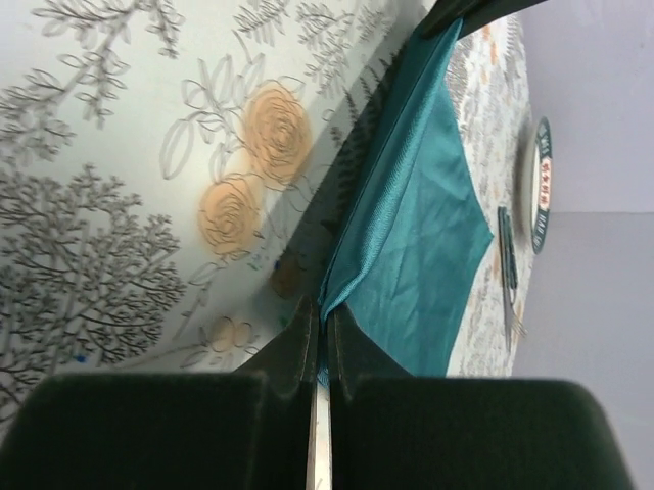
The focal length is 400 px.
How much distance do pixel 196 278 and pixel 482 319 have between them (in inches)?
15.26

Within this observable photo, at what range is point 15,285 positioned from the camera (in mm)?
93

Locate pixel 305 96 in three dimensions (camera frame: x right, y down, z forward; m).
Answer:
(-0.010, -0.066, 0.172)

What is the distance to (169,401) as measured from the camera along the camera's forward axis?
0.105 feet

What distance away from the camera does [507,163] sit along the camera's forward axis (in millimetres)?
498

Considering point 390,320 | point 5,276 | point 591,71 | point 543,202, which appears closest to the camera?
point 5,276

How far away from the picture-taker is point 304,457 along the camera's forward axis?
6.1cm

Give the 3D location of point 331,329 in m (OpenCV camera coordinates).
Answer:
(0.001, 0.021, 0.105)

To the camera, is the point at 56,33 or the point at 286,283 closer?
the point at 56,33

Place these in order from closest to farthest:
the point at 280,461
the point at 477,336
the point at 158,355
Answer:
the point at 280,461, the point at 158,355, the point at 477,336

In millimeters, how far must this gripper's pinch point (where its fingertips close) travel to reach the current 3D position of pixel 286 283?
28

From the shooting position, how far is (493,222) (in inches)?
17.94

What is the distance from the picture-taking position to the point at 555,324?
2.148 feet

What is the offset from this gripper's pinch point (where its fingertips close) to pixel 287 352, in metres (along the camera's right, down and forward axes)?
(-0.007, 0.003, -0.062)

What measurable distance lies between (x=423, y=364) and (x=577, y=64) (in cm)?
51.0

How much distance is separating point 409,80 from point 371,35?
0.03 metres

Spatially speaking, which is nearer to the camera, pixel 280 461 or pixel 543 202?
pixel 280 461

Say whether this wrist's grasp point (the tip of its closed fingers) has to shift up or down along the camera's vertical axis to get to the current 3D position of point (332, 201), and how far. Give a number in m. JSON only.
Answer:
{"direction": "up", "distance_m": 0.042}

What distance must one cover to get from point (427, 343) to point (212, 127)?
232mm

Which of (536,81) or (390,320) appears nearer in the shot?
(390,320)

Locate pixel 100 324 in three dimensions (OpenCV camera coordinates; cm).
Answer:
(-6.2, 2.1, 10.9)

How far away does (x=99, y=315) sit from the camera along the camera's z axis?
0.11 m

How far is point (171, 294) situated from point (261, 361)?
0.189 ft

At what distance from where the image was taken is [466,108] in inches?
13.85

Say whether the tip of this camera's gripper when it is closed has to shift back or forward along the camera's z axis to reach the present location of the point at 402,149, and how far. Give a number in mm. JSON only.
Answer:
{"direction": "forward", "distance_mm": 45}

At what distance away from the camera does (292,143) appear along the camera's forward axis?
168 mm

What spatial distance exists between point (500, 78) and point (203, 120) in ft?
1.36
